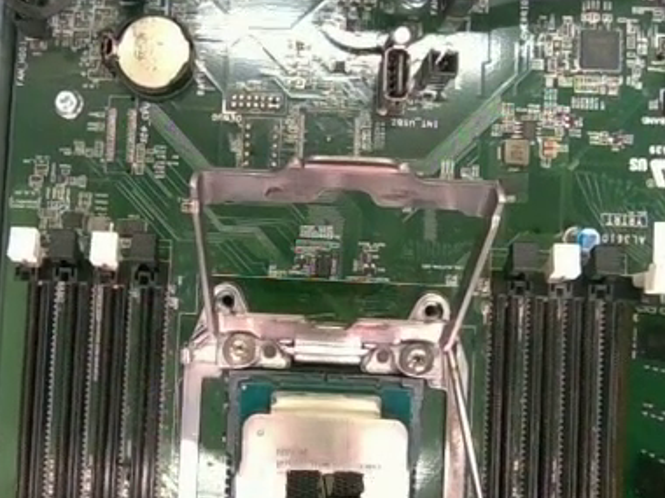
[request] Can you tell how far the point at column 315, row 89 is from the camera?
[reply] about 0.191 m
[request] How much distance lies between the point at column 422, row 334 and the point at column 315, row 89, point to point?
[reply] about 0.072 m
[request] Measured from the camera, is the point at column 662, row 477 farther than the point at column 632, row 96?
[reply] no
